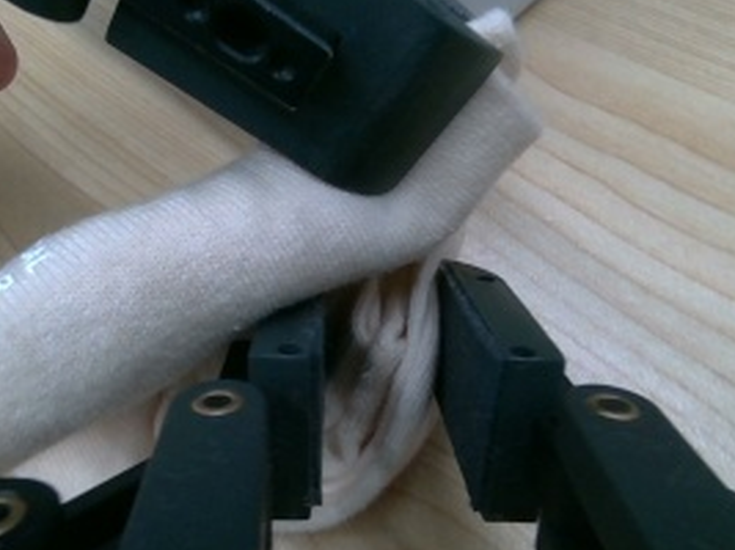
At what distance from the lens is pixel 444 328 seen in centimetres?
8.8

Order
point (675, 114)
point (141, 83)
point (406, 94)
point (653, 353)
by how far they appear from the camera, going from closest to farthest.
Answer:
point (406, 94)
point (653, 353)
point (675, 114)
point (141, 83)

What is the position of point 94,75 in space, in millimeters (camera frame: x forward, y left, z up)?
(172, 80, 59)

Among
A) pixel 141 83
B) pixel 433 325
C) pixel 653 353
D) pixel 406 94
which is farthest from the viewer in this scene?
pixel 141 83

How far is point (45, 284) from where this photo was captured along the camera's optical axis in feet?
0.215

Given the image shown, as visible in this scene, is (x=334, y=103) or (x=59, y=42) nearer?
(x=334, y=103)

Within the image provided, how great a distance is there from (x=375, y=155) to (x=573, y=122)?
0.093m

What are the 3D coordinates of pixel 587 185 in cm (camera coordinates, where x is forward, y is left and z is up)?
(13.7, -4.9, 2.0)

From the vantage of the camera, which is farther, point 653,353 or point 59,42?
point 59,42

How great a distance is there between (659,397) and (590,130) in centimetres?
6.6

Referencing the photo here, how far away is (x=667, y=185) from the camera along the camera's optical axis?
0.445ft

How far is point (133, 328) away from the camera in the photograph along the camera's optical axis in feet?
0.228

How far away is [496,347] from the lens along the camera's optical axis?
0.071 metres

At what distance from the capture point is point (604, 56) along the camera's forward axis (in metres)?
0.158

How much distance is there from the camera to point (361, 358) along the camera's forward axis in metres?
0.091

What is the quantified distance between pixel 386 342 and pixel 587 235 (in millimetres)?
62

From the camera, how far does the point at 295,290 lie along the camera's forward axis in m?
0.073

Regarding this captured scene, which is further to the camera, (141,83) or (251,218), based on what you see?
(141,83)

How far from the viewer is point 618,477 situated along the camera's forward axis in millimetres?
53

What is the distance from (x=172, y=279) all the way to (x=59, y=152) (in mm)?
111

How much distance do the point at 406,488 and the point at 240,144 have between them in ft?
0.310

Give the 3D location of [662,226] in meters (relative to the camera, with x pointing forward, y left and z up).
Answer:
(0.130, -0.062, 0.010)
